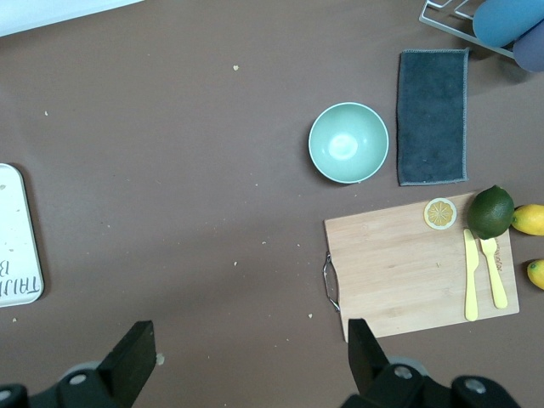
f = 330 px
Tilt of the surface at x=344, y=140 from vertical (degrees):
85
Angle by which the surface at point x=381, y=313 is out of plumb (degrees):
90
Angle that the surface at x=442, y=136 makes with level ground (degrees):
0
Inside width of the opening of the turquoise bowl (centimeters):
12.5
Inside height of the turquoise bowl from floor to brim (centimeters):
3.5
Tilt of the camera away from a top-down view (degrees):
4
